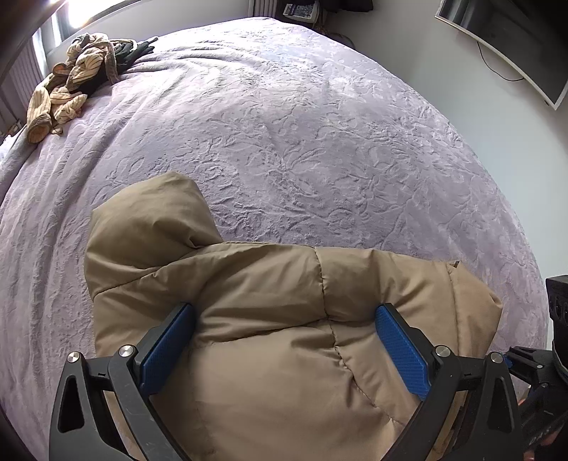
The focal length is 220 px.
Need depth of the spot at (252, 98) from the camera. (in centimeters) Round it. Tell me briefly.
Answer: Roughly 31 cm from the viewpoint.
distance from camera to the spot at (242, 212) (centimeters)? Round it. Tell me briefly.
Answer: 23 cm.
From this vantage point, how far off is the spot at (365, 142) (centimeters)? Round it. Tell me briefly.
Answer: Depth: 29 cm.
Which of the spot at (291, 168) and the spot at (245, 236) is at the greater distance from the camera? Tell me briefly.
Answer: The spot at (291, 168).
How far does the camera sit from the spot at (316, 145) (centimeters)? Round it. Tell me briefly.
Answer: 27 cm from the camera.
If I'm looking through this camera, how far away is the spot at (199, 320) (centimeters)? Round it. Tell me briefly.
Answer: About 12 cm.
How far is the spot at (316, 145) to the spot at (199, 320) (centimeters)? Round it. Answer in a sentence.
Answer: I get 25 cm.
